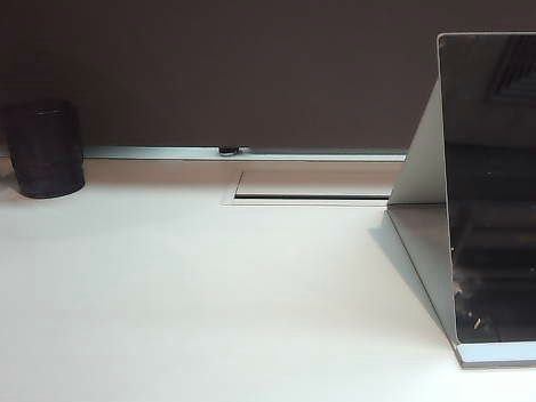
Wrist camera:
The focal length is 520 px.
the dark cup max extent: 11.0 cm.
the dark cup observed depth: 57.4 cm.
